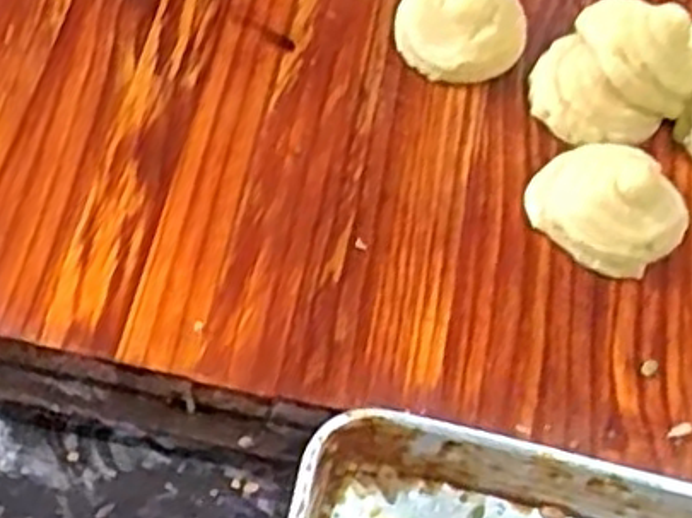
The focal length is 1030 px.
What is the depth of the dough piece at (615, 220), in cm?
58.4
